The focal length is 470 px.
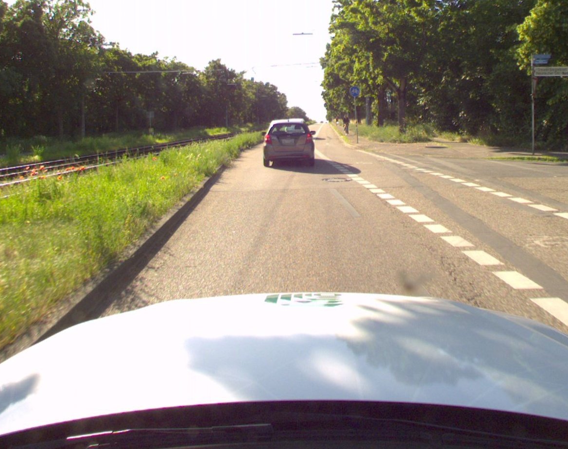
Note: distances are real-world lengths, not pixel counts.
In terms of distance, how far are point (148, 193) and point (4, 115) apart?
3682 centimetres

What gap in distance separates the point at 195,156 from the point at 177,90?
64985mm

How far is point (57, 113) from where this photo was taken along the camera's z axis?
152 feet

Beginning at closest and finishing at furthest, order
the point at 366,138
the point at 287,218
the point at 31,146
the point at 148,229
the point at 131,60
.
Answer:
1. the point at 148,229
2. the point at 287,218
3. the point at 31,146
4. the point at 366,138
5. the point at 131,60

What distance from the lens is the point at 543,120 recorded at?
19527 millimetres

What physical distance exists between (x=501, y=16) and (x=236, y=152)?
58.8 ft

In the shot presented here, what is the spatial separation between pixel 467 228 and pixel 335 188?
403 centimetres

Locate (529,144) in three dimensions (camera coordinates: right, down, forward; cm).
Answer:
(1010, -318, 1885)

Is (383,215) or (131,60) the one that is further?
(131,60)

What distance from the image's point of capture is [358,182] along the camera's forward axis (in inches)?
427

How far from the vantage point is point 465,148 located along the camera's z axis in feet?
63.9

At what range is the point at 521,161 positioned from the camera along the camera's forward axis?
15522mm

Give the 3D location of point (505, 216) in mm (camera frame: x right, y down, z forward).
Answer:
(3290, -130, 7070)

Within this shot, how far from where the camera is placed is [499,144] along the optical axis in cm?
2028

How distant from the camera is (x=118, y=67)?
50.9 meters

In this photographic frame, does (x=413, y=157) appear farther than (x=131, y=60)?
No

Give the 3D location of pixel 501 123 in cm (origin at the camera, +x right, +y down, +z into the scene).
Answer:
(1019, -461, 2135)

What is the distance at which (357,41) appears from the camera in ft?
72.8

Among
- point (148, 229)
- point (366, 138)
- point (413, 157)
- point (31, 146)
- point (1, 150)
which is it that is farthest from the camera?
point (1, 150)

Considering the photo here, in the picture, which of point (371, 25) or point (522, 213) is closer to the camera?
point (522, 213)

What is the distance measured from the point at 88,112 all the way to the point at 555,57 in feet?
161

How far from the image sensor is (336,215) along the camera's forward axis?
7.37 m

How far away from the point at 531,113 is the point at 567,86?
2.21m
